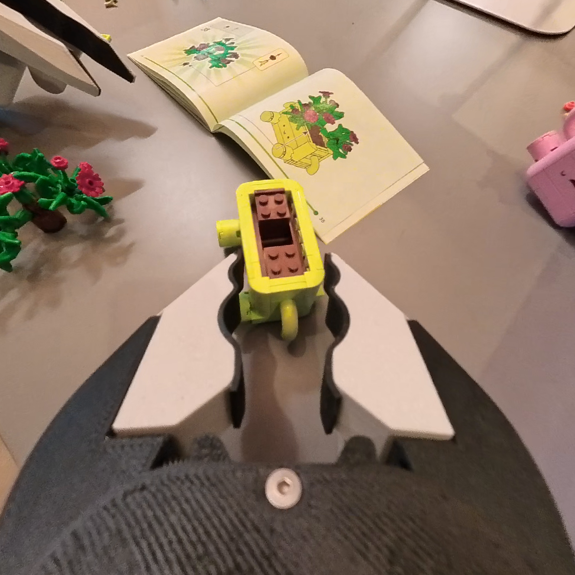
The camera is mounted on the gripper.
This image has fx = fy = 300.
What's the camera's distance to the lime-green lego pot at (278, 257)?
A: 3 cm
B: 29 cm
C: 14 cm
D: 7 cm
C: 14 cm
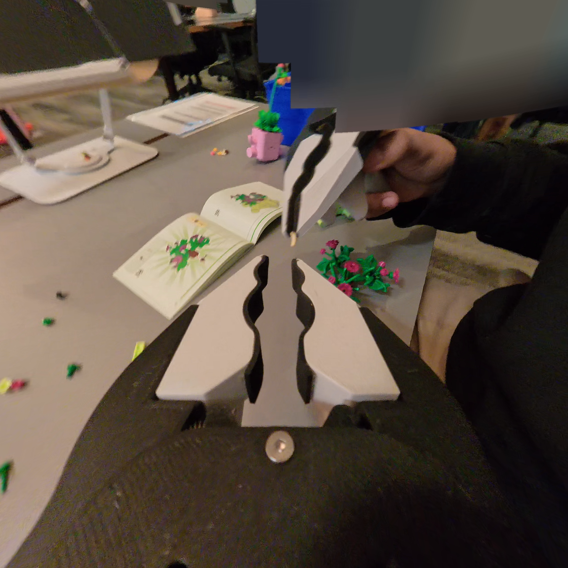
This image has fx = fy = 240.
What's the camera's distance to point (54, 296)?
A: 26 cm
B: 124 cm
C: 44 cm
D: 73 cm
A: 26 cm
